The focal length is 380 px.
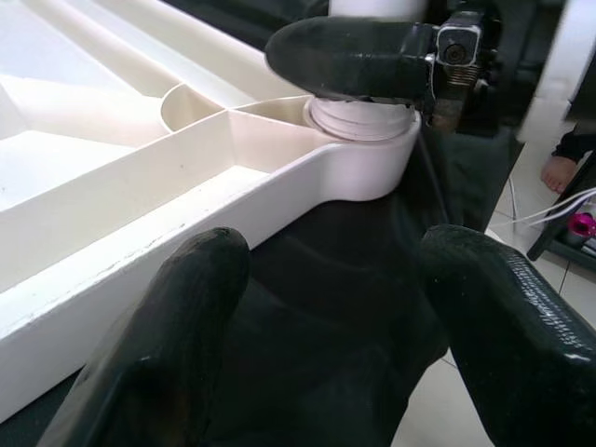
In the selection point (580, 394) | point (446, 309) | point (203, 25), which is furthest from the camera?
point (203, 25)

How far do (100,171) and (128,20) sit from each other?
16.7cm

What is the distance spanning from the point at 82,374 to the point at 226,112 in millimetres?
107

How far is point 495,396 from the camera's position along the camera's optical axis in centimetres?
6.6

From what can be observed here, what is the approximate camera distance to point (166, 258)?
0.088 meters

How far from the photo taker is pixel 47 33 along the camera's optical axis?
224 millimetres

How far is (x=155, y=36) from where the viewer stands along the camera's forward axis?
0.219 metres

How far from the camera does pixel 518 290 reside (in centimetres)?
6.3

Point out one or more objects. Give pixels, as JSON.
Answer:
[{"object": "corner socket", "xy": [368, 150]}]

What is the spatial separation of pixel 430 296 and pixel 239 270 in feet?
0.140

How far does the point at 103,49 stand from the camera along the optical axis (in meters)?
0.199

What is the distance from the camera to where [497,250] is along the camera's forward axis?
73 mm

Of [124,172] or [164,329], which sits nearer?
[164,329]

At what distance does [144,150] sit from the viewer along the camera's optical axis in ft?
0.393

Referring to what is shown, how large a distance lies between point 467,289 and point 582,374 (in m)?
0.022

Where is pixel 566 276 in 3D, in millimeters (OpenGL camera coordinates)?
(602, -116, -857)

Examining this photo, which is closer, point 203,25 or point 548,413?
point 548,413

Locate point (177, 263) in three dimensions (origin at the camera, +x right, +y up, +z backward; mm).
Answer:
(-23, -7, -71)
